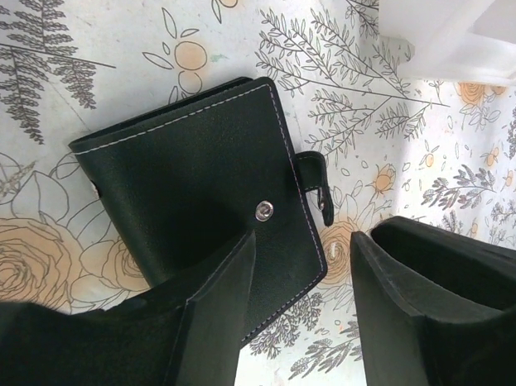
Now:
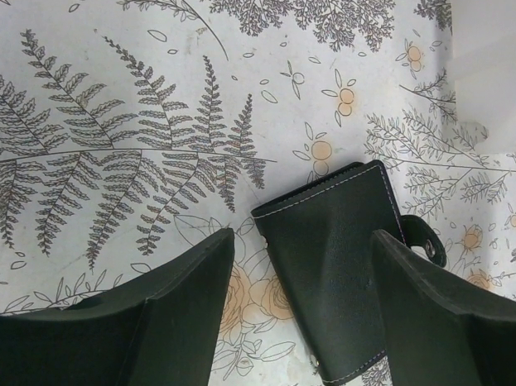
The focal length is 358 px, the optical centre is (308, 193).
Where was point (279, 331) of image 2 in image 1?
hidden
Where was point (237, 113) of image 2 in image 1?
out of view
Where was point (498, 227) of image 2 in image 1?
[412, 167]
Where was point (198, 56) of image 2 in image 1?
out of view
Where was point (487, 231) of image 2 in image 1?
[400, 172]
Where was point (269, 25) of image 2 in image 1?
out of view
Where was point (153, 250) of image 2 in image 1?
out of view
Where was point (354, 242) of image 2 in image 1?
[234, 189]
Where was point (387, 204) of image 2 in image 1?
[277, 138]
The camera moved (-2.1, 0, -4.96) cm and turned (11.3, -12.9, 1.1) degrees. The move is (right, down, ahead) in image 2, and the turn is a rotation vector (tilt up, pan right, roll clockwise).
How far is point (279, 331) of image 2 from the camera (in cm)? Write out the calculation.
In image 1: hidden, so can't triangulate
Depth ≈ 19.1 cm
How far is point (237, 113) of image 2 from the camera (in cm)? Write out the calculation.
In image 1: out of view, so can't triangulate
Depth ≈ 18.1 cm
